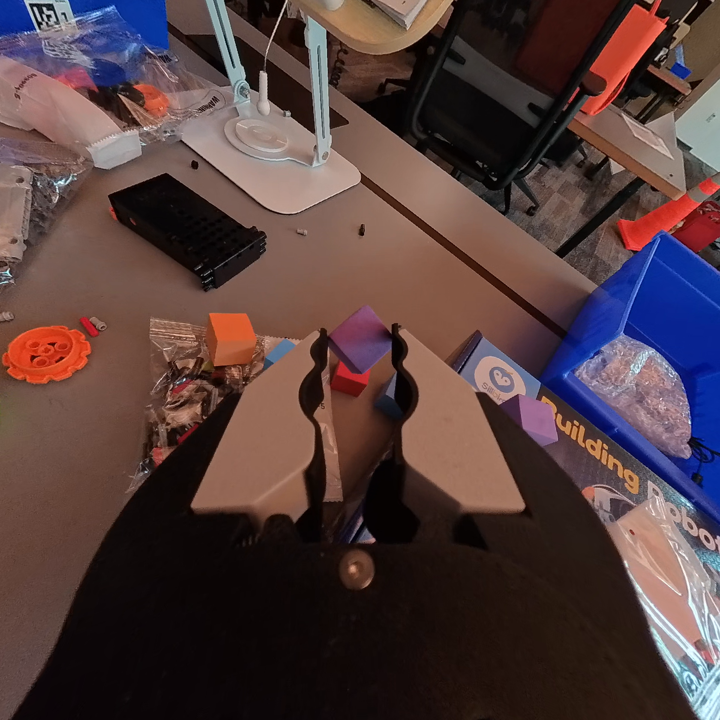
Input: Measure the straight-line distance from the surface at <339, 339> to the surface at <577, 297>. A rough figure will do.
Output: 0.44 m.
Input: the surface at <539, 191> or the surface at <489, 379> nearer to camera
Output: The surface at <489, 379>.
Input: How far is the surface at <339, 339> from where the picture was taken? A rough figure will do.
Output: 0.14 m.
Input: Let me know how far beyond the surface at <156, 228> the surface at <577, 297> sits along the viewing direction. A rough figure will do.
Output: 0.20 m.
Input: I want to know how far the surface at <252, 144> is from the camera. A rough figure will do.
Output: 0.35 m.
